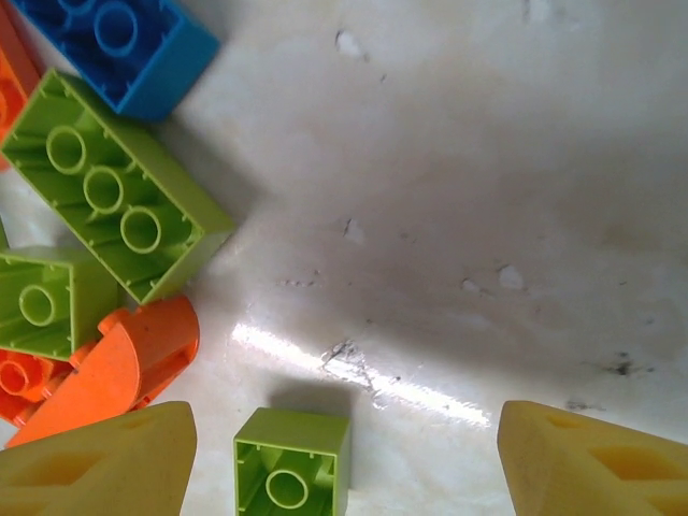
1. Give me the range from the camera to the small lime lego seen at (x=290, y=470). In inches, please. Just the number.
4.9
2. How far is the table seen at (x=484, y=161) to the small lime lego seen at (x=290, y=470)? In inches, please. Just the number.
4.2
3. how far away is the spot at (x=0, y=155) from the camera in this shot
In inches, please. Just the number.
5.3
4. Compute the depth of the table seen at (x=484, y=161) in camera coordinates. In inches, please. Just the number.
4.7
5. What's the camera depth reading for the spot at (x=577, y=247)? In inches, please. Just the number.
4.6
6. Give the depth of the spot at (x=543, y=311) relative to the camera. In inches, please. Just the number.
4.8
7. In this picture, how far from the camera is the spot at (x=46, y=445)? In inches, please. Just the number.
2.8
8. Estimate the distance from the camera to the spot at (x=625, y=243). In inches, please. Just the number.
4.5
